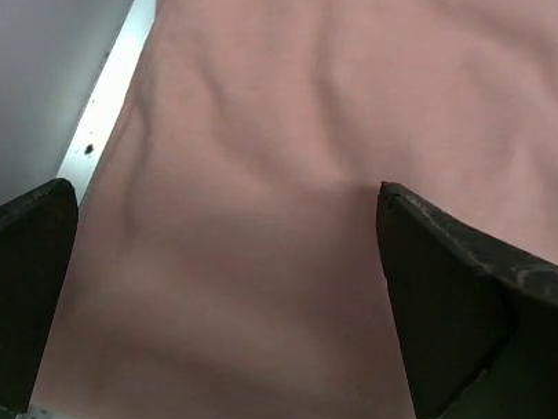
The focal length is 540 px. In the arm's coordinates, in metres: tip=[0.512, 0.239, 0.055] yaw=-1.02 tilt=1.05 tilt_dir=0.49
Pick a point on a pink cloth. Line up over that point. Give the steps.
Pink cloth: at (451, 35)
Where the gripper would land: (223, 194)
Error right in the image ≈ 0.067 m
Error up in the image ≈ 0.048 m
Image right, in the arm's axes = (cos(yaw), sin(yaw)) = (cos(-1.02), sin(-1.02)) = (0.523, -0.852)
Image up, in the arm's axes = (-sin(yaw), cos(yaw)) = (0.852, 0.523)
Move = error right × image right + error up × image up = 0.067 × (0.523, -0.852) + 0.048 × (0.852, 0.523) = (0.076, -0.032) m
Goal = tip + move = (0.512, 0.239) + (0.076, -0.032) = (0.588, 0.207) m
Length of the move = √(0.076² + (-0.032)²) = 0.082 m
Lined up before the move (within 0.02 m)? 0.082 ≥ 0.02, so no
